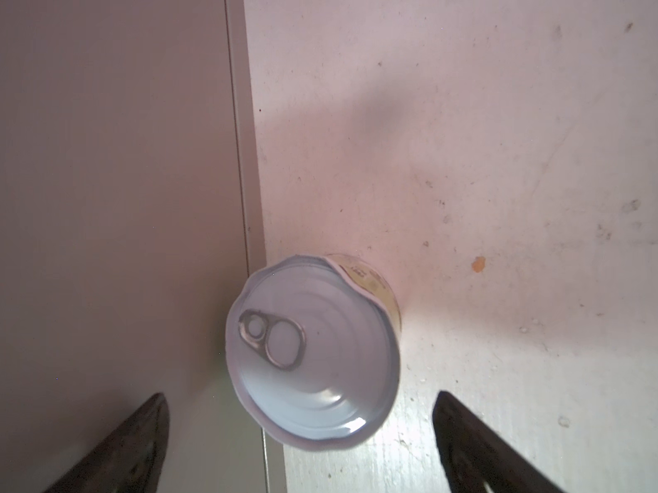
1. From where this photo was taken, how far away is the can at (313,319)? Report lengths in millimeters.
approx. 115 mm
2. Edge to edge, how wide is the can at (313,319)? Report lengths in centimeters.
approx. 7.5 cm
